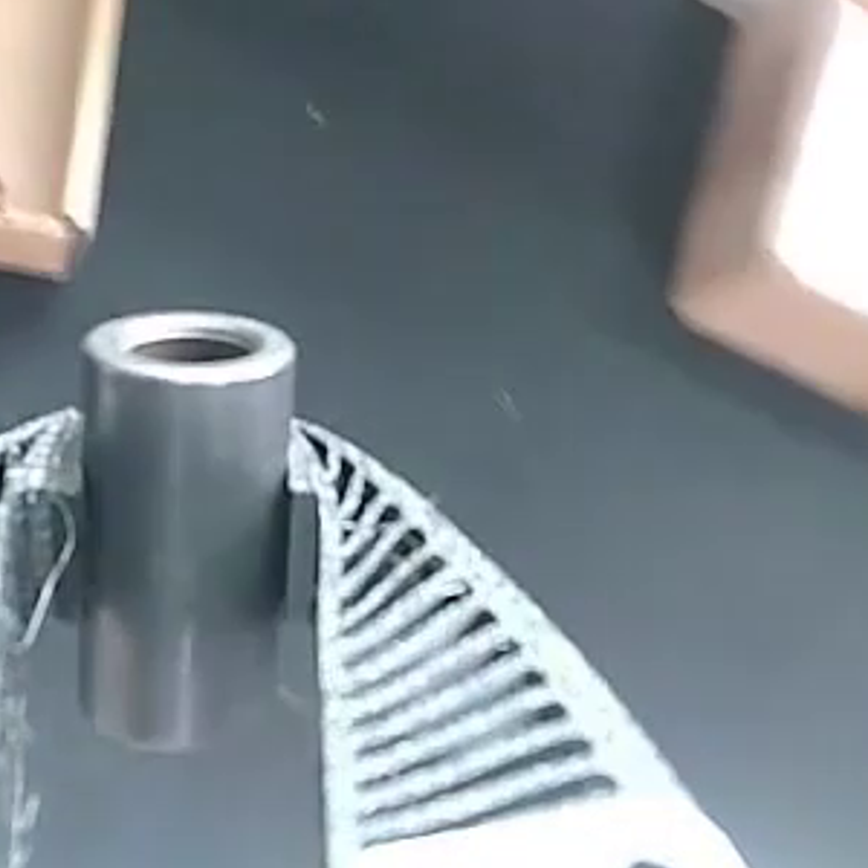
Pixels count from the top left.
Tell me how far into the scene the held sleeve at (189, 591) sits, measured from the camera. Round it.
Close to 0.13 meters.
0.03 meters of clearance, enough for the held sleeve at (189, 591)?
yes
